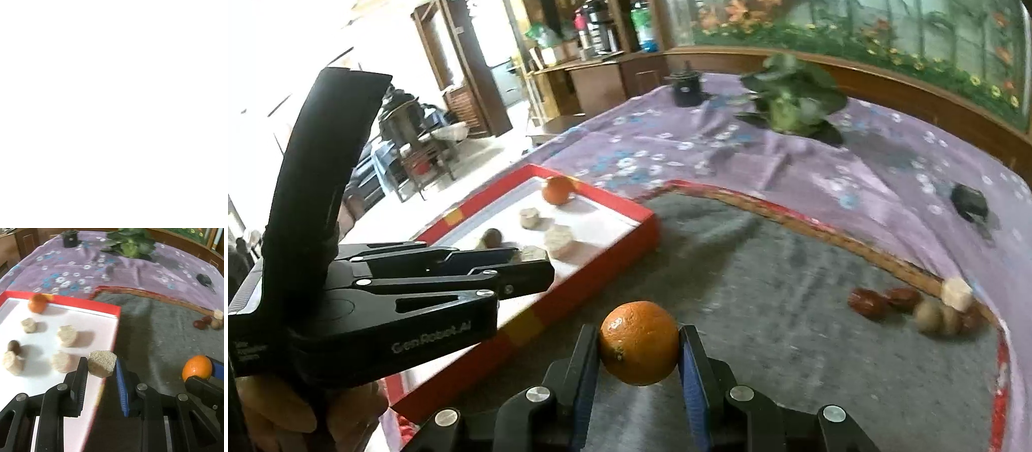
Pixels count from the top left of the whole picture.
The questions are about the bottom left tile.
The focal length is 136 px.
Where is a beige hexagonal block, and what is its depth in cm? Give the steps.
Location: (102, 363)
Opposite edges: (98, 377), (103, 350)
Span in pixels = sqrt((103 - 98)^2 + (377 - 350)^2) = 27 px
Physical span: about 2.5 cm
Distance from the camera = focal length * physical span / span in pixels = 136 * 2.5 / 27 = 12.6 cm
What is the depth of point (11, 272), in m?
0.324
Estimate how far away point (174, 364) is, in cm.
19.0
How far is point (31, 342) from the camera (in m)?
0.197
